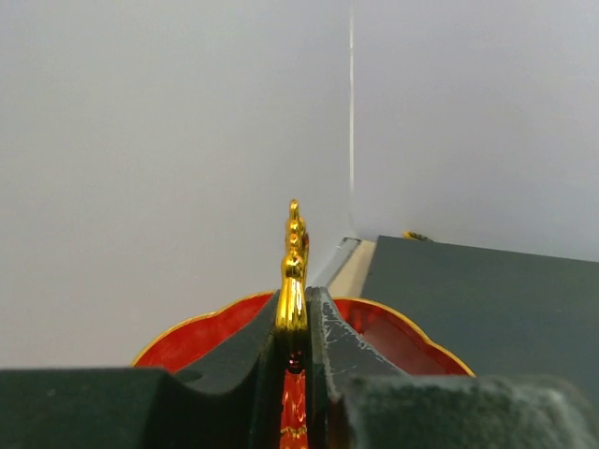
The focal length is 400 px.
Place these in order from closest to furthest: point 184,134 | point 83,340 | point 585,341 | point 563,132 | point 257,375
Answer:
point 257,375, point 83,340, point 184,134, point 585,341, point 563,132

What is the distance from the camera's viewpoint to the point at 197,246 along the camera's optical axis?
1.292 feet

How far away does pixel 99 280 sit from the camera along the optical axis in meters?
0.305

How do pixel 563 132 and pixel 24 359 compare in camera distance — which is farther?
pixel 563 132

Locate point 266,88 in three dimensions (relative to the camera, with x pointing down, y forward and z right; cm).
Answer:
(-15.0, 44.6, -3.6)

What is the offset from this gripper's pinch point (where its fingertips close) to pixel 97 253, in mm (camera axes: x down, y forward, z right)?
(-6, 152, -148)

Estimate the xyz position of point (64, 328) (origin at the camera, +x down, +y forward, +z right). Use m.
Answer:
(0.073, 0.287, -0.163)

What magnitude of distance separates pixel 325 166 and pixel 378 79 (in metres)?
0.155

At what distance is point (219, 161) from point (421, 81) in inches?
13.54

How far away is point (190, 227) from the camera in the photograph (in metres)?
0.381

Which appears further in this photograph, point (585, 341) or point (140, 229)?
point (585, 341)

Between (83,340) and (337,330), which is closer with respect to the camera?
(337,330)

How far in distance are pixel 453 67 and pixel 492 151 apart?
13.2cm

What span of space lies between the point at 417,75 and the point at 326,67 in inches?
5.33

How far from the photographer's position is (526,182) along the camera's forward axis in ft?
1.862

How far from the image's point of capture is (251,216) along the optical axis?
0.464 metres

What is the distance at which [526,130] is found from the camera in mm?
537

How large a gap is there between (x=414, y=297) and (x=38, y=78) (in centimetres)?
43.5

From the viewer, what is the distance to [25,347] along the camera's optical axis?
26.6 centimetres

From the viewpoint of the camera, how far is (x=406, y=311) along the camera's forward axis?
48.3cm

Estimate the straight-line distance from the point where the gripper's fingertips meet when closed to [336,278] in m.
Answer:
0.482

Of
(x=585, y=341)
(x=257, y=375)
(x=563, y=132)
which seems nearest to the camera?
(x=257, y=375)

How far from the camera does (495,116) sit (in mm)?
548

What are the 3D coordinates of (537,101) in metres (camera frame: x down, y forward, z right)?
(-0.163, 0.513, 0.316)

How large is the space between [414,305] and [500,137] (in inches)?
10.84

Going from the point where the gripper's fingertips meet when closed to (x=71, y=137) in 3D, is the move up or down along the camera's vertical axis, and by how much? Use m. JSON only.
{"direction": "up", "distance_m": 0.083}

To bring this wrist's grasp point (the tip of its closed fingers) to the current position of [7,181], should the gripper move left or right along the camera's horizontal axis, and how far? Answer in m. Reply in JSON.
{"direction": "left", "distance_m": 0.170}
